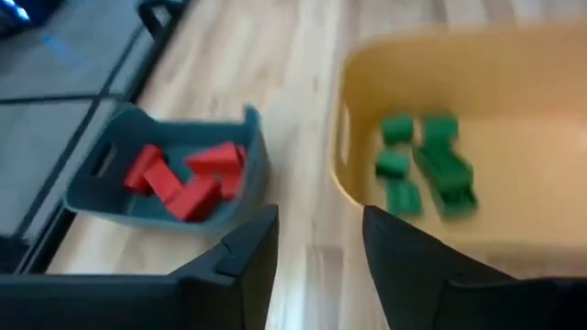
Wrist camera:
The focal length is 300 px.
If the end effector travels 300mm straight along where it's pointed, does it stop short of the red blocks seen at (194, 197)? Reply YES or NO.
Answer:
NO
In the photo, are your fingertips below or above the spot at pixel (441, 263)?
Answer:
above
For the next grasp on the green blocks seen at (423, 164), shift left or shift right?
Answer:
right
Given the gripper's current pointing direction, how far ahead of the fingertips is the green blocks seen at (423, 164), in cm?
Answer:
around 19.8cm
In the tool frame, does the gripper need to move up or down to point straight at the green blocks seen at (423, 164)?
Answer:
down
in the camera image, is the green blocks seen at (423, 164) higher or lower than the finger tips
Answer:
higher
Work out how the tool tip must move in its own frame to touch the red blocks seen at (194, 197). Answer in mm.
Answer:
125mm left, 90mm down, 205mm forward
